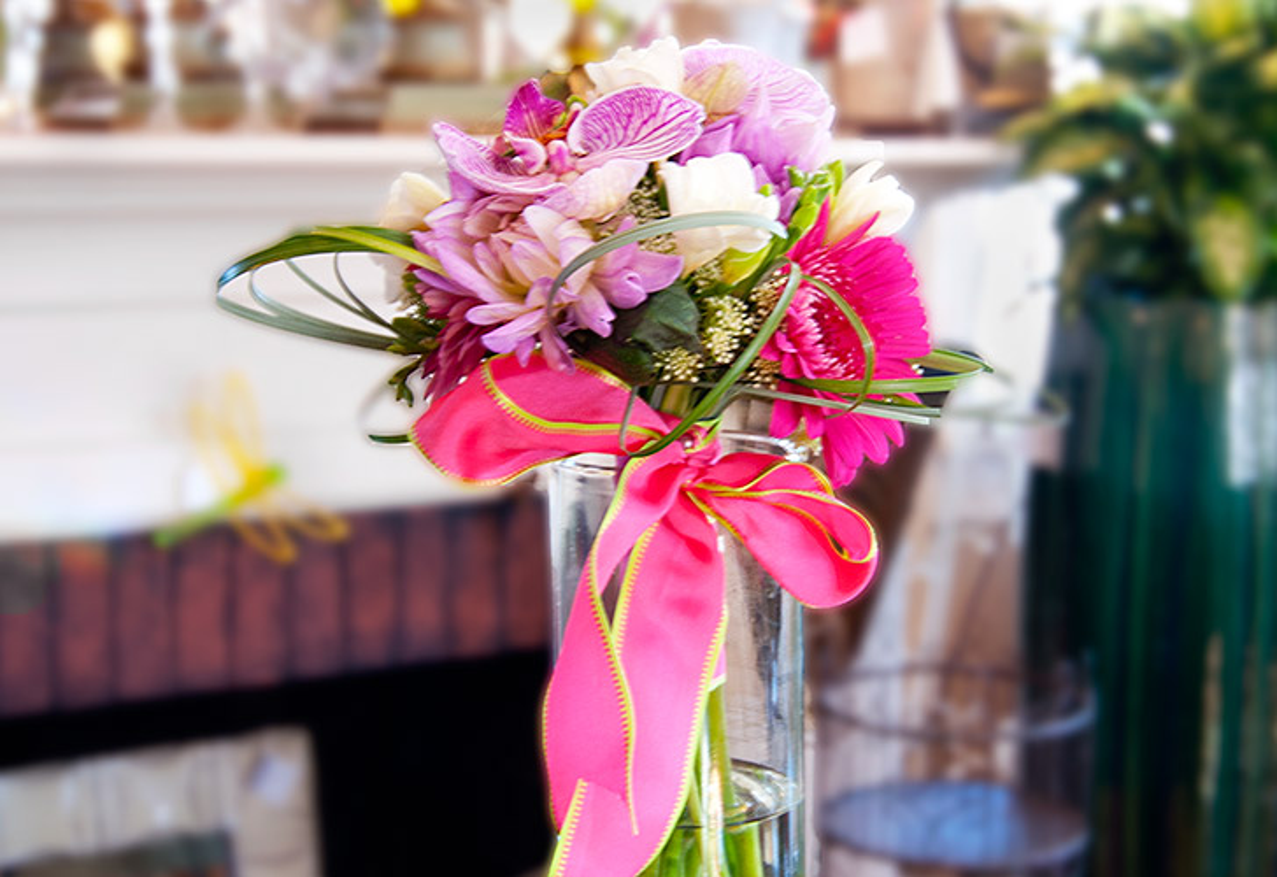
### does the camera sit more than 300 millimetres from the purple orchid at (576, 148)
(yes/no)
Yes

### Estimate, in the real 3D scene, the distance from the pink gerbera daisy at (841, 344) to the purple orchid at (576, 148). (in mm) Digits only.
120

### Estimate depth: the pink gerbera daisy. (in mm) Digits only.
735

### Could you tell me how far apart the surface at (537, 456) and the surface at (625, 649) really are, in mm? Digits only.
79

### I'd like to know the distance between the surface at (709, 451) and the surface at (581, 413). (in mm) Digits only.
51

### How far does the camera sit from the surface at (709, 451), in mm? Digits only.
754

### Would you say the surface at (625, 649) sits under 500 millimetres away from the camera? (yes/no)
No

